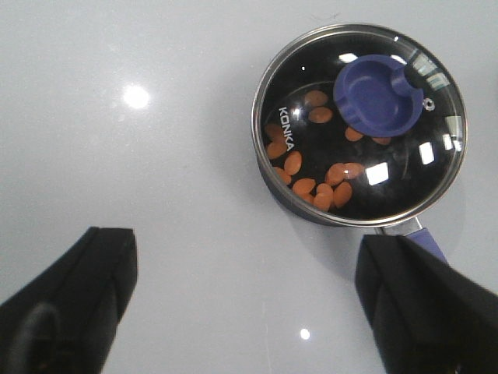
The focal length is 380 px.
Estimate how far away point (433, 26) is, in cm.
42.6
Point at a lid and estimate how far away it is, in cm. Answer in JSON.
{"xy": [360, 122], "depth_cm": 25.9}
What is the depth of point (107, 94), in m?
0.411
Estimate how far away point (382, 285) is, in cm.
8.9
